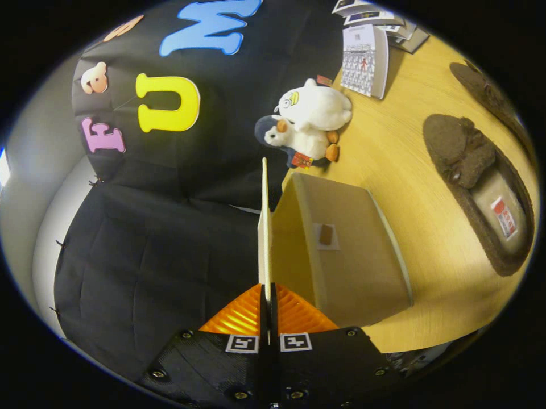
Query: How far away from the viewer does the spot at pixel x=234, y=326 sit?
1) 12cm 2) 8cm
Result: 2
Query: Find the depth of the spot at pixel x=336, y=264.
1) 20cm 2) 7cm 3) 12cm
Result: 1
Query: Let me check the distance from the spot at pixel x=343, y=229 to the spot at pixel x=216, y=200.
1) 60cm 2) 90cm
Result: 2
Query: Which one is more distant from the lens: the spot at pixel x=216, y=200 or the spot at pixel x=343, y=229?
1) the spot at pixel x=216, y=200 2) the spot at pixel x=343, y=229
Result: 1
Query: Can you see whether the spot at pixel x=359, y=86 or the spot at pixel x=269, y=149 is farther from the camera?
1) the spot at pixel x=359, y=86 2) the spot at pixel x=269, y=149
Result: 2
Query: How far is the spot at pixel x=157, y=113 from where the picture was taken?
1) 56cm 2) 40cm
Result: 1
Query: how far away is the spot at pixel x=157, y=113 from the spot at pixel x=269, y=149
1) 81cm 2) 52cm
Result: 2
